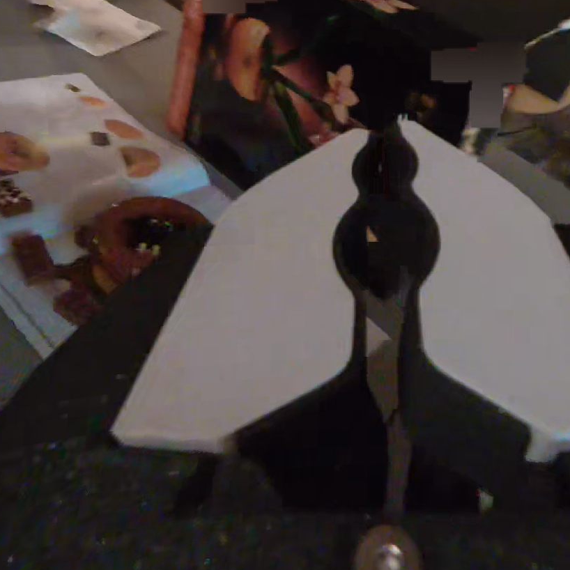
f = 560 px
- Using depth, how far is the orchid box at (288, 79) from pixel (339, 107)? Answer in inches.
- 1.9 in.
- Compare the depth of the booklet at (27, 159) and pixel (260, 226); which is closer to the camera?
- Pixel (260, 226).
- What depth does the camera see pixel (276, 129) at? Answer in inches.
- 16.6 in.
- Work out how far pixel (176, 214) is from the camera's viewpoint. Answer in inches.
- 15.9 in.
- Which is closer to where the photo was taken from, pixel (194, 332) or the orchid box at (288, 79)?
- Pixel (194, 332).
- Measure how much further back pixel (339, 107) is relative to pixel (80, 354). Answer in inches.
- 11.3 in.
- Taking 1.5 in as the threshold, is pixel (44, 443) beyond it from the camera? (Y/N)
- Y.
